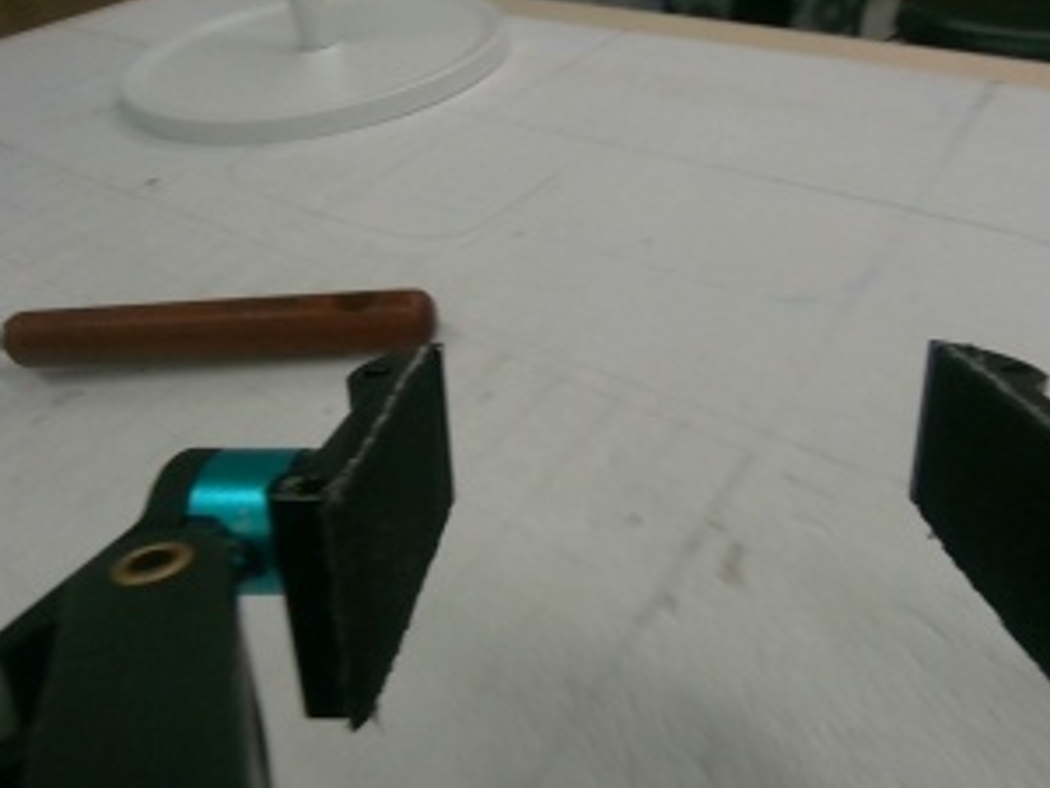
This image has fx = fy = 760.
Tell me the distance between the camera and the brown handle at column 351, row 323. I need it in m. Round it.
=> ~0.22m
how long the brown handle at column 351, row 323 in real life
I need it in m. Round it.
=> ~0.12m
